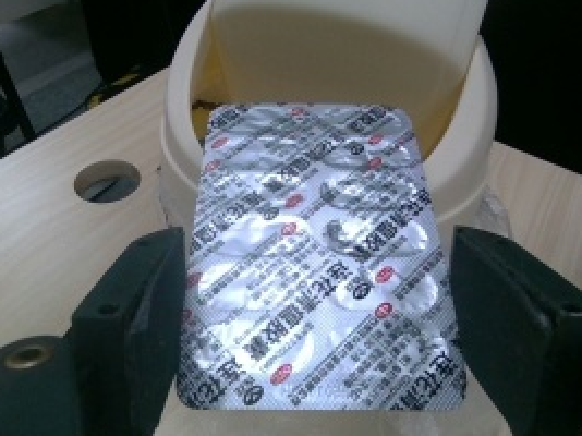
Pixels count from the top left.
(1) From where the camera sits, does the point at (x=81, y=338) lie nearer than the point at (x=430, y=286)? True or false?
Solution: true
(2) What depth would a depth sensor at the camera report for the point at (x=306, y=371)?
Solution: 9.0 centimeters
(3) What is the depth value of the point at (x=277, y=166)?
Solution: 12.6 centimeters
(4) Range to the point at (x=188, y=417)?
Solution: 24.2 centimeters
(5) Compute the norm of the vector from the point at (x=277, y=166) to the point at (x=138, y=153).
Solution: 29.0 centimeters
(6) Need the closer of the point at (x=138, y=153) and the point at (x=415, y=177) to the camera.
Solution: the point at (x=415, y=177)
